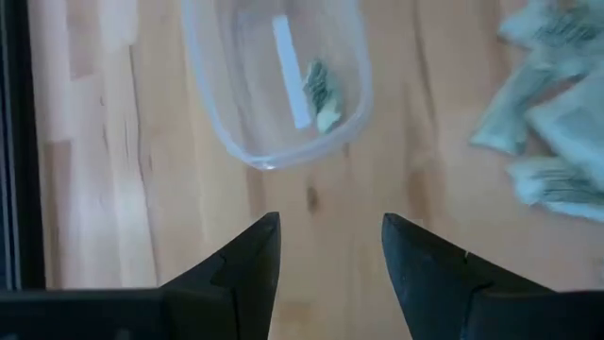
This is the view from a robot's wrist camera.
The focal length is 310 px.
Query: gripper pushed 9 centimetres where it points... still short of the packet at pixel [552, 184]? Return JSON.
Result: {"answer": false}
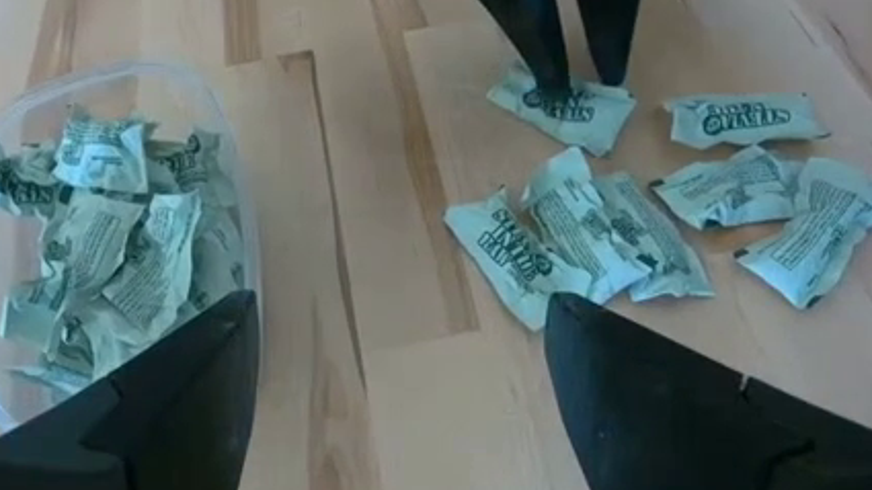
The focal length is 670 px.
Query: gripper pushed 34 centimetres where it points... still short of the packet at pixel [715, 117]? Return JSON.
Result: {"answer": false}
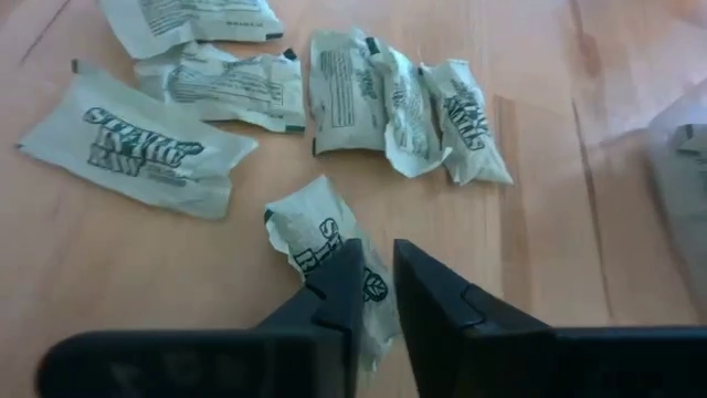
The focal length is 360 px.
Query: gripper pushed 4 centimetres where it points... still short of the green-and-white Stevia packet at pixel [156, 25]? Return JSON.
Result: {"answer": false}
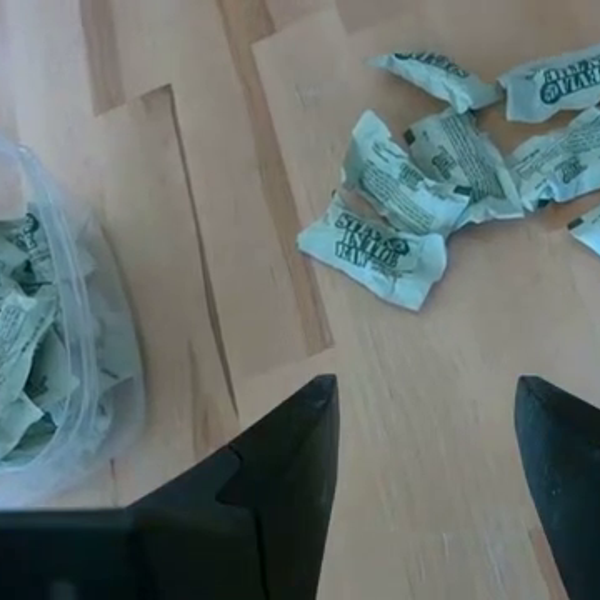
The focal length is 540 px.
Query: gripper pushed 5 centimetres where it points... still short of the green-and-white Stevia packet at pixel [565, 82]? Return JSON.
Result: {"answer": true}
